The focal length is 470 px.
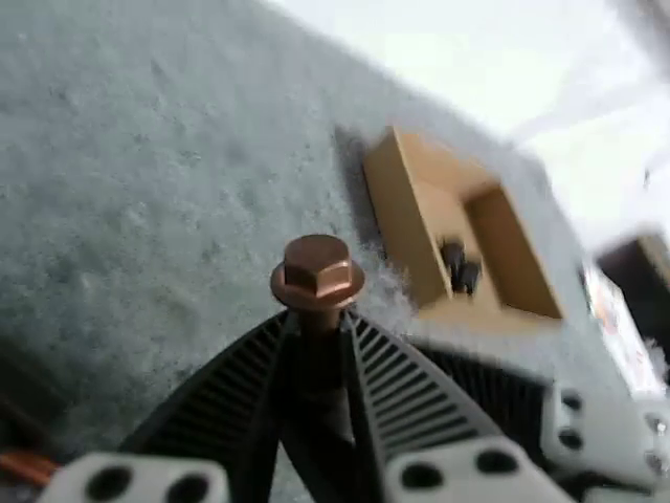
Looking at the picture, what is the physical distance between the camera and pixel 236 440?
82mm

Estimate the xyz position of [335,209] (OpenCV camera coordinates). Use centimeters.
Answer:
(0.0, -2.9, 32.9)

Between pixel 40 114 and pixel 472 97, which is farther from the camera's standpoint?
pixel 472 97

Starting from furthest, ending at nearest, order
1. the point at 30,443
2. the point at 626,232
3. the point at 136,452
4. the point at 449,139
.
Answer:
the point at 626,232, the point at 449,139, the point at 30,443, the point at 136,452

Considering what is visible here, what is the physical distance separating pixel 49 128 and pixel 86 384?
0.407 ft

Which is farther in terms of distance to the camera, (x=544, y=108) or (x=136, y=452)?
(x=544, y=108)

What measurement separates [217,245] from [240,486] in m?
0.18

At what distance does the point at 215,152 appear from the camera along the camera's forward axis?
0.930 ft

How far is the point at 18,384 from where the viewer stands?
0.15 meters

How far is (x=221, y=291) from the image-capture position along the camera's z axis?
0.23 m

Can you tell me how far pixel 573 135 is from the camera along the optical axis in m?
0.77

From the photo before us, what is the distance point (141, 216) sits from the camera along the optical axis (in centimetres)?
22.6

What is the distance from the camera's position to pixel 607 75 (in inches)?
26.60

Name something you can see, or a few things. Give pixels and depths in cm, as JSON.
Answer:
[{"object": "copper-coloured bolt", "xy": [318, 274], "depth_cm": 10.4}]

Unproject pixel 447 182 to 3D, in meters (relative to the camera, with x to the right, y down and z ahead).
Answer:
(0.106, -0.064, 0.444)

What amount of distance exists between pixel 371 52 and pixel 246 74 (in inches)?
9.13

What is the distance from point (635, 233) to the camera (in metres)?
1.13

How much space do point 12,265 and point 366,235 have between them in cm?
21.4
